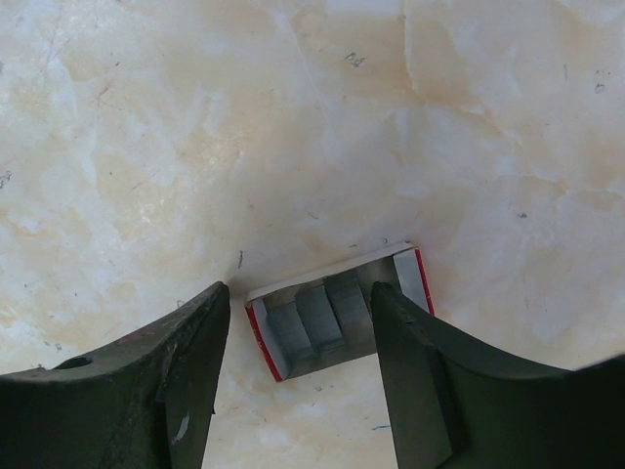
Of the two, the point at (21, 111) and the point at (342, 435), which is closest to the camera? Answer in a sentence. The point at (21, 111) is closest.
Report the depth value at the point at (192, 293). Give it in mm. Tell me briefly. 151 millimeters, roughly.
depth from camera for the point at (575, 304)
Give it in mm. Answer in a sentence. The depth is 159 millimeters.
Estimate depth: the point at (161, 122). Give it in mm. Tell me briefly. About 134 millimeters from the camera.
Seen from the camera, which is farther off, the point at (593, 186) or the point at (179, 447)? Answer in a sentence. The point at (593, 186), it's more distant.
